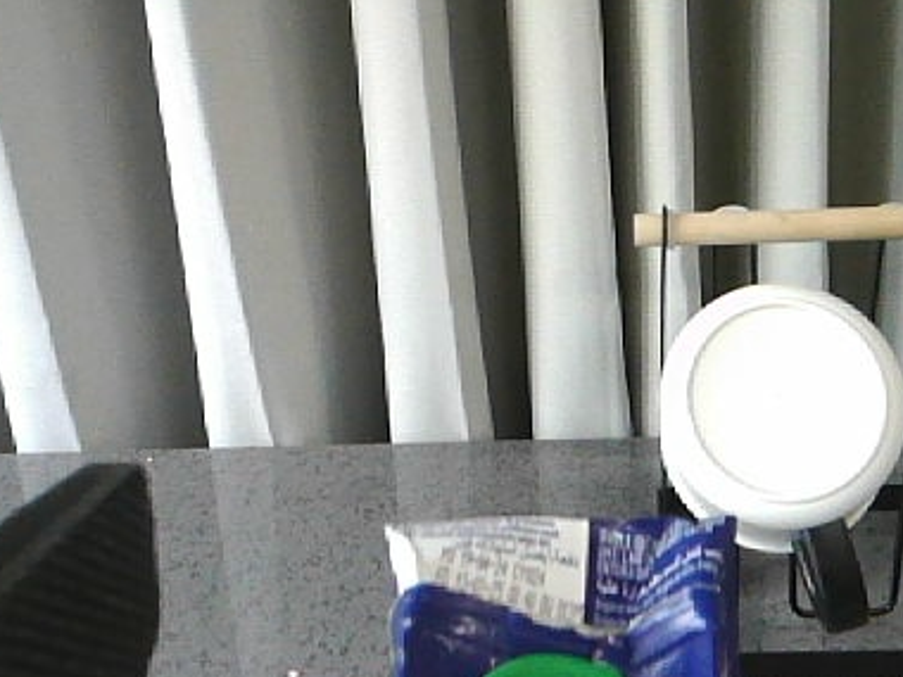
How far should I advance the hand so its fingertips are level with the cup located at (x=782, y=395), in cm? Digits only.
26.0
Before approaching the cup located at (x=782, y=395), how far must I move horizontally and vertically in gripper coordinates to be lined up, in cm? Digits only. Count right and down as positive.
[6.3, 12.4]
